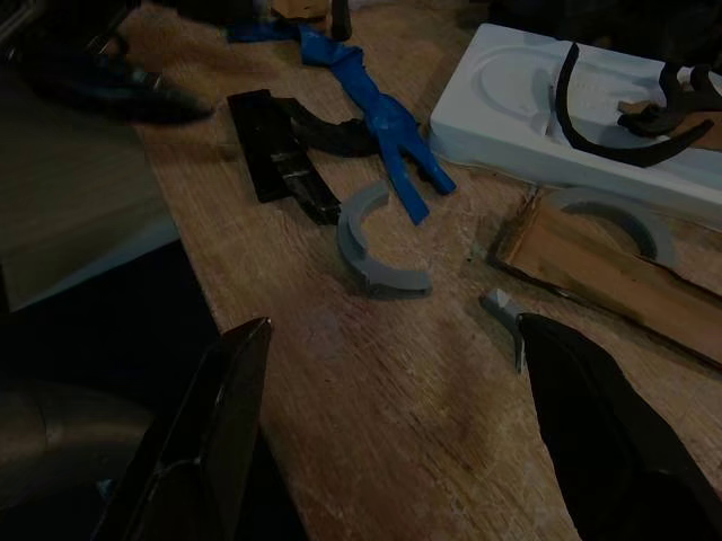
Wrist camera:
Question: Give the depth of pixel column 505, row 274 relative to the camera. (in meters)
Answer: 0.213 m

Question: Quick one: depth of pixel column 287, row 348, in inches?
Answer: 7.6 in

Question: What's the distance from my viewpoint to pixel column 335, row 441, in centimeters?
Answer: 17.3 cm

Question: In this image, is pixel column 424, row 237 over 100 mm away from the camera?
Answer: Yes

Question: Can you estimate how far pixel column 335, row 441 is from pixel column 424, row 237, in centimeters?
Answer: 10.4 cm

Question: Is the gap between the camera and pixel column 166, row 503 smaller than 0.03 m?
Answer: No

